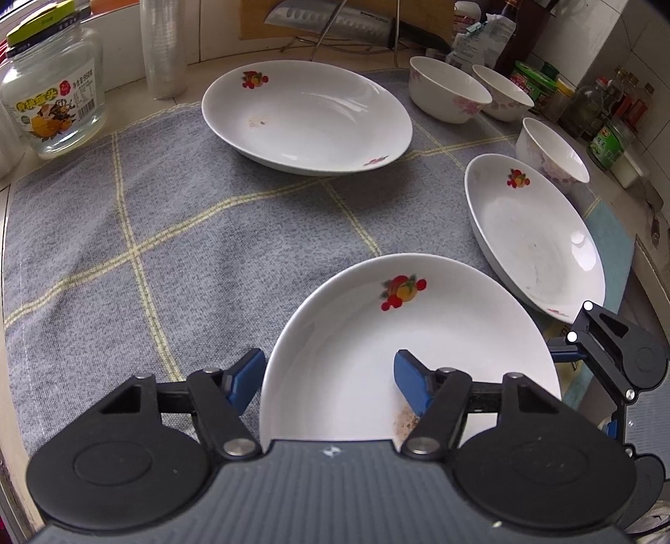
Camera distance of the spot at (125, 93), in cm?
26.1 cm from the camera.
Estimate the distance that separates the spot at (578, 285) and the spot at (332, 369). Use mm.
~261 mm
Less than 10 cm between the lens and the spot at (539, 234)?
No
